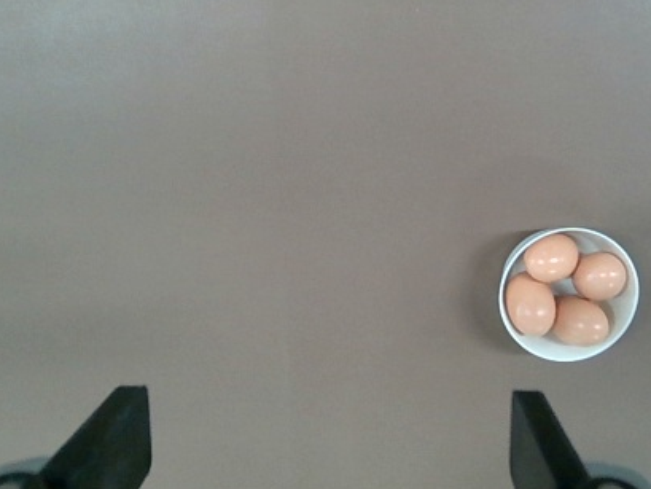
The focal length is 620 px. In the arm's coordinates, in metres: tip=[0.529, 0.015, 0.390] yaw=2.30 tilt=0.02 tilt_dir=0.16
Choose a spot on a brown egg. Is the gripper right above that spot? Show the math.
Brown egg: pixel (583, 324)
Going straight down, the gripper lands at: (364, 188)
Gap right in the image ≈ 0.183 m
Gap up in the image ≈ -0.112 m
Image right, in the arm's axes = (cos(yaw), sin(yaw)) = (cos(2.30), sin(2.30)) = (-0.666, 0.746)
Image up, in the arm's axes = (-sin(yaw), cos(yaw)) = (-0.746, -0.666)
Move = gap right * image right + gap up * image up = 0.183 * (-0.666, 0.746) + (-0.112) * (-0.746, -0.666) = (-0.038, 0.211) m
Goal = tip + move = (0.529, 0.015) + (-0.038, 0.211) = (0.491, 0.226) m
Length of the move = sqrt((-0.038)^2 + 0.211^2) = 0.214 m
Lined up (within 0.02 m)? 0.214 >= 0.02, so no
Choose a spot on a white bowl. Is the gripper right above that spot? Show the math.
White bowl: pixel (621, 308)
Going straight down, the gripper lands at: (364, 188)
Gap right in the image ≈ 0.222 m
Gap up in the image ≈ -0.104 m
Image right, in the arm's axes = (cos(yaw), sin(yaw)) = (cos(2.30), sin(2.30)) = (-0.666, 0.746)
Image up, in the arm's axes = (-sin(yaw), cos(yaw)) = (-0.746, -0.666)
Move = gap right * image right + gap up * image up = 0.222 * (-0.666, 0.746) + (-0.104) * (-0.746, -0.666) = (-0.070, 0.235) m
Goal = tip + move = (0.529, 0.015) + (-0.070, 0.235) = (0.459, 0.250) m
Length of the move = sqrt((-0.070)^2 + 0.235^2) = 0.245 m
Lined up (within 0.02 m)? 0.245 >= 0.02, so no
